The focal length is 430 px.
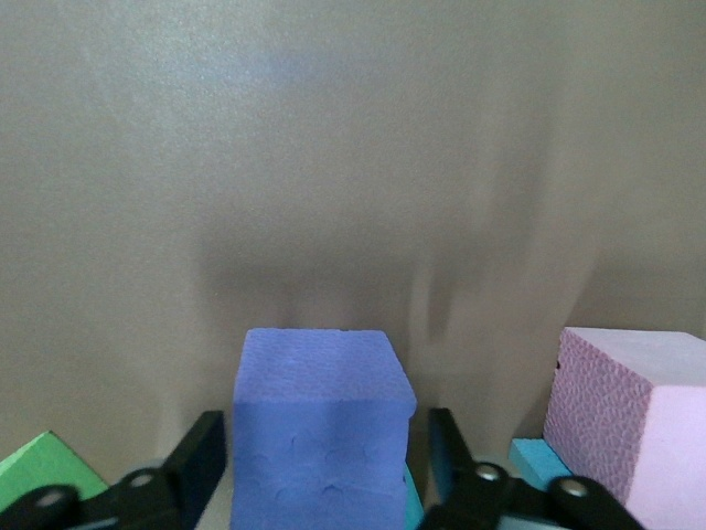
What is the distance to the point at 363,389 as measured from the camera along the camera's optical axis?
13.3 cm

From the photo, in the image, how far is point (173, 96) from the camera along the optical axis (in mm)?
157

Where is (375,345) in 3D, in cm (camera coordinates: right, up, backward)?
(0.8, -3.1, -16.8)

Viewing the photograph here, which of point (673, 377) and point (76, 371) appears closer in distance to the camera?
point (673, 377)

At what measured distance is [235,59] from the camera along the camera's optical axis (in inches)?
6.21

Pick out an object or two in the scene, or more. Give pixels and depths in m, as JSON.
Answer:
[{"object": "purple cube", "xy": [321, 424], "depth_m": 0.127}]

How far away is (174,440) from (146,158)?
0.119 metres

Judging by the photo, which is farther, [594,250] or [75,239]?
[594,250]

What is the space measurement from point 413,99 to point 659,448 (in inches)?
6.14

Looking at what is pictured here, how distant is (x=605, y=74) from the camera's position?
7.07 inches

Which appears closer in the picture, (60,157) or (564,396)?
(60,157)

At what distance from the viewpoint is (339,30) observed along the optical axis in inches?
6.34

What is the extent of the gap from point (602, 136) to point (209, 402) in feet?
0.679

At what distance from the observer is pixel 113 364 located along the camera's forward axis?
17.4 centimetres

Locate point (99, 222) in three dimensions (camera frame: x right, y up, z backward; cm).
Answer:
(-9.8, 1.7, -16.2)

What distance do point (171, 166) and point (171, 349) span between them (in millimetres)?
74

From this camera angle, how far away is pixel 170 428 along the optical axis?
0.601 ft

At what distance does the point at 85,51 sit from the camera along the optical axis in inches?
5.91
